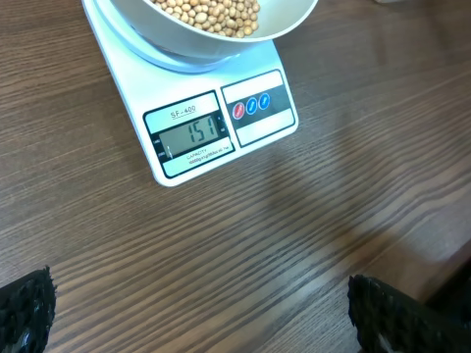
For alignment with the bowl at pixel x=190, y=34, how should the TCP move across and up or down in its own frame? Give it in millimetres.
You'd move 10 millimeters to the left and 66 millimeters up.
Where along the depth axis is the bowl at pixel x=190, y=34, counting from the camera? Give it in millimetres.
Close to 183 millimeters.
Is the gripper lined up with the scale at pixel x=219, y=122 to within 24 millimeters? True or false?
true
